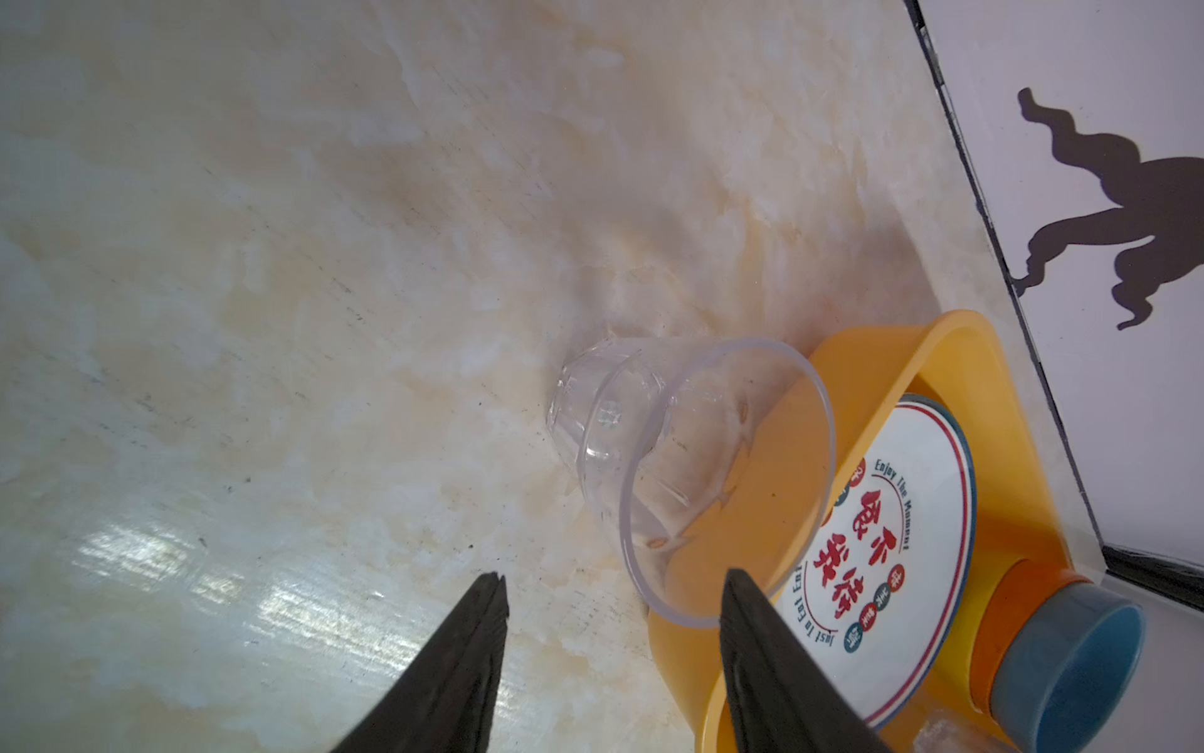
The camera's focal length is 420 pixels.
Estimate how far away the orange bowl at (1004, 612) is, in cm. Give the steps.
Actual span ≈ 9.9 cm
Edge pixels: (969, 692), (1053, 563)
Apparent span = √((1053 - 969)² + (692 - 563)²) = 154 px
Depth = focal length · actual span / apparent span = 420 · 9.9 / 154 = 27.0 cm
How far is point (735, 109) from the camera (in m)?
0.215
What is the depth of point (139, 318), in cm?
12.7
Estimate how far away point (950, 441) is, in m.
0.268
